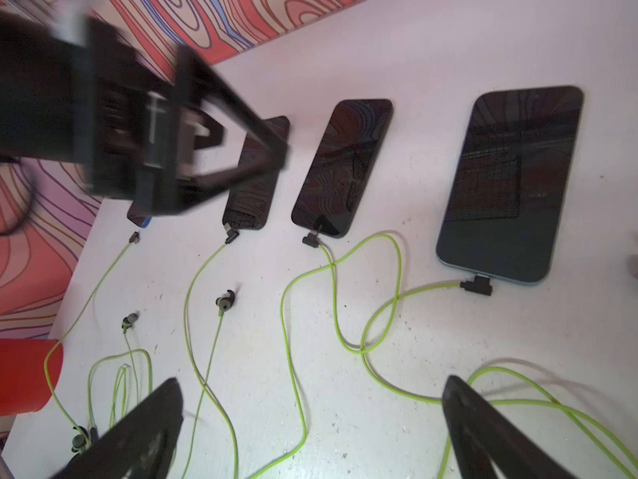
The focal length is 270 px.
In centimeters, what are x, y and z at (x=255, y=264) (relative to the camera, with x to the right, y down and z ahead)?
(-7.6, 2.8, 31.5)

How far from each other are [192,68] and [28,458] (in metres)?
0.620

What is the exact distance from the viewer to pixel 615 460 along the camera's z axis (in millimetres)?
151

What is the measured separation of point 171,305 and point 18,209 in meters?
0.418

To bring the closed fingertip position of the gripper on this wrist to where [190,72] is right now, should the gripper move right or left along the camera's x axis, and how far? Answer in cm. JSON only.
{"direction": "left", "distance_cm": 5.6}

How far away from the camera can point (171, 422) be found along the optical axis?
77mm

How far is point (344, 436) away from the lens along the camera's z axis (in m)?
0.216

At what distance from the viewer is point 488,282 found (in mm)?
201

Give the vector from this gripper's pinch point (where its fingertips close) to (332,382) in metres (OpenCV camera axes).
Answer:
(0.012, 0.065, 0.138)

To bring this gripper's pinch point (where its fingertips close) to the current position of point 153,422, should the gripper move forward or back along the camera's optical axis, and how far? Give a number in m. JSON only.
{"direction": "back", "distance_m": 0.026}

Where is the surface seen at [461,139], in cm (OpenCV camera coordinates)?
(13.1, -8.5, 24.8)

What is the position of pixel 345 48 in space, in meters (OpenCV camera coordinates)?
(0.036, -0.240, 0.362)

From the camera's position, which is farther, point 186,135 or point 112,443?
point 186,135

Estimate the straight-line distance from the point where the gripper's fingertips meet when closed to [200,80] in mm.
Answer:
132

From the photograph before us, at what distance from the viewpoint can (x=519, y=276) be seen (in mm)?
190

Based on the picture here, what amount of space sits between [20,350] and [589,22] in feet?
2.600

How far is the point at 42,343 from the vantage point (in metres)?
0.443

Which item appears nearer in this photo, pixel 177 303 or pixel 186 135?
pixel 186 135

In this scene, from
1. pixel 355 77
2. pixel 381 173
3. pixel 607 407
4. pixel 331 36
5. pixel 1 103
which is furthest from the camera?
pixel 331 36

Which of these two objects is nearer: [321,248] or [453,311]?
[453,311]

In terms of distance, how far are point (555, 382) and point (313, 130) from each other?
1.030 ft

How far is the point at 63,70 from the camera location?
11.9 cm

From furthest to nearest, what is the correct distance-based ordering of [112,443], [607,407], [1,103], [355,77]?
[355,77], [607,407], [1,103], [112,443]

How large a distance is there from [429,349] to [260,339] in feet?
0.541

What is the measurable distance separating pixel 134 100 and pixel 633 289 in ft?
0.974

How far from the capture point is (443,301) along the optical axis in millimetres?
214

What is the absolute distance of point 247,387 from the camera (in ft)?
0.883
